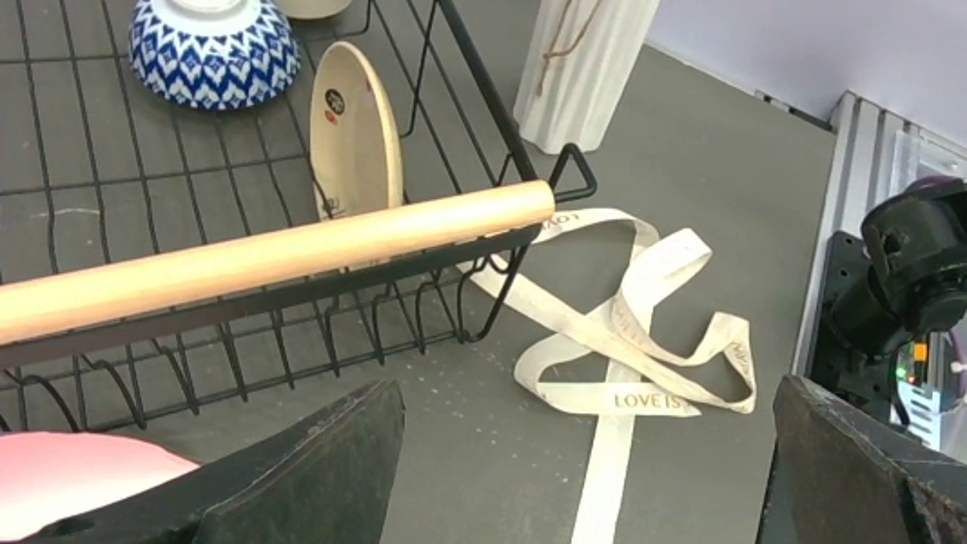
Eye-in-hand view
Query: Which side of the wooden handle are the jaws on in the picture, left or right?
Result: Right
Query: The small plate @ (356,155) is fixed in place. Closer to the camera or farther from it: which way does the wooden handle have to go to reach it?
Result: Farther
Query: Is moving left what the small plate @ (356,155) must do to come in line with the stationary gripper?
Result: Nope
